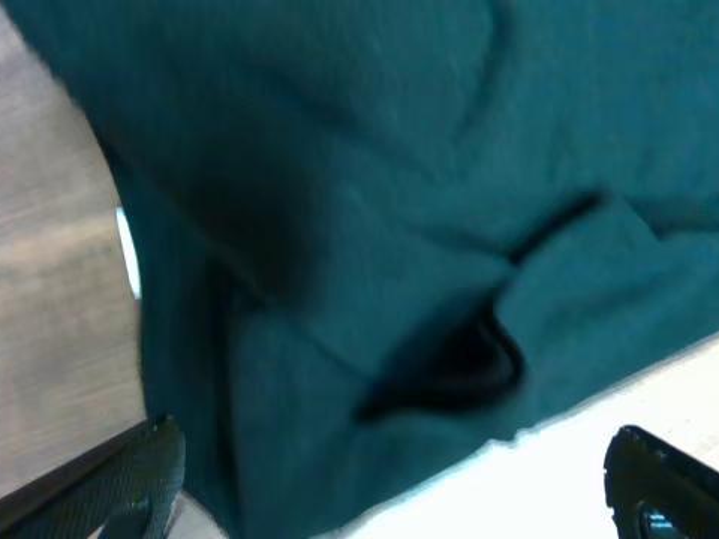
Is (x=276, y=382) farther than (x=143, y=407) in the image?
No

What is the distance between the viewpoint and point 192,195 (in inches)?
5.90

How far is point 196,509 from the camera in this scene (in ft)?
0.64

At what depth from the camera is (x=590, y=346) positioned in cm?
17.0

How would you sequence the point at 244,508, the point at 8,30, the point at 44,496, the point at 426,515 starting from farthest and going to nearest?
the point at 426,515
the point at 244,508
the point at 8,30
the point at 44,496

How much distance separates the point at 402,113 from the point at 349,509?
0.14m

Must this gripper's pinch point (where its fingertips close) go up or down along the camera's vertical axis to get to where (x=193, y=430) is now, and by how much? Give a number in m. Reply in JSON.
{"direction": "down", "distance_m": 0.022}

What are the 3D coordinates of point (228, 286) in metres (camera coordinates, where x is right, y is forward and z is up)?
(-0.041, 0.157, -0.005)

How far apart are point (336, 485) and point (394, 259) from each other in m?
0.08

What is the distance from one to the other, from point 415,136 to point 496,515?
0.591 feet

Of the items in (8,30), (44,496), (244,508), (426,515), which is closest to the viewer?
(44,496)

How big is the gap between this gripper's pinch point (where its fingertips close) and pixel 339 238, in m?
0.07

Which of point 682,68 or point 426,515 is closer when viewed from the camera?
point 682,68

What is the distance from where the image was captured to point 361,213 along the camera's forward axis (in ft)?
0.47

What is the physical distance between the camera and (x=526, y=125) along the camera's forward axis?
14.7 centimetres

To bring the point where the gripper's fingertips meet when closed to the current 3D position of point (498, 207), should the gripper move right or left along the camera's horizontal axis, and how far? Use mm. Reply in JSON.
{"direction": "right", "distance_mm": 38}

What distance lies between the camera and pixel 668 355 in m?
0.20

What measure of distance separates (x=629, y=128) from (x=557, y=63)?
37 millimetres

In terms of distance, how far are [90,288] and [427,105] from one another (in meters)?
0.12

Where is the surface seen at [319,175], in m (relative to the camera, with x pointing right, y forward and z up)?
(-0.011, 0.142, 0.027)

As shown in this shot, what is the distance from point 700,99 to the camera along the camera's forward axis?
6.41 inches

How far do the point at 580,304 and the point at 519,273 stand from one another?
27 mm

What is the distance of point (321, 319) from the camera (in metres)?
0.15

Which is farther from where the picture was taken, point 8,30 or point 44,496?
point 8,30

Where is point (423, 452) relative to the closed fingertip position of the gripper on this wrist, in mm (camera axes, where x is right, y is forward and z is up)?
(17, 81, -33)

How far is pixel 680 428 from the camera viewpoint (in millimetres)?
227

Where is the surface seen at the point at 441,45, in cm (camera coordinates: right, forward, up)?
(2.3, 13.6, 6.3)
